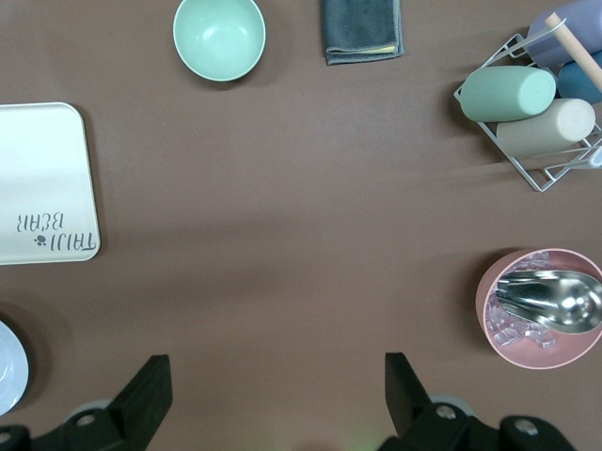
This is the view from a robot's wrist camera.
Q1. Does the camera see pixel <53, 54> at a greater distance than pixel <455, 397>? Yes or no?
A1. no

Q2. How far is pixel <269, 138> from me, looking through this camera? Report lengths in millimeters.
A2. about 608 millimetres

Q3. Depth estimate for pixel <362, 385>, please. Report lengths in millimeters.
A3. about 677 millimetres

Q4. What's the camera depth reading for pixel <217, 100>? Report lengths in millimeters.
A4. about 598 millimetres

